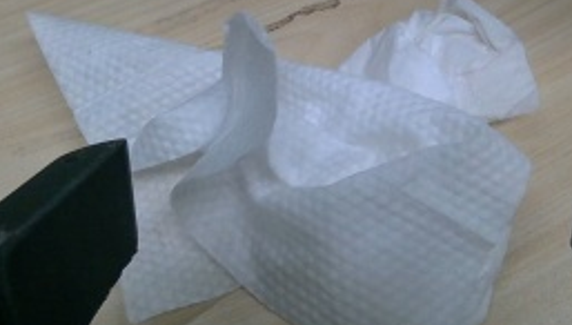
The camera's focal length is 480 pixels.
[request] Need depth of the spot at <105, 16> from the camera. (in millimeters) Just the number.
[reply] 209
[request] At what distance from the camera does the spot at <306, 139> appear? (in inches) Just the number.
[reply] 6.1
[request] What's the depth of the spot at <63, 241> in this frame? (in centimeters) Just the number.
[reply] 7.3
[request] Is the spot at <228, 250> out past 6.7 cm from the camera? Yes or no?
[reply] yes
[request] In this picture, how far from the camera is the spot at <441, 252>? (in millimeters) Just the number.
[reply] 138
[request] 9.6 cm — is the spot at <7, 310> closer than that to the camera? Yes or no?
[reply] yes
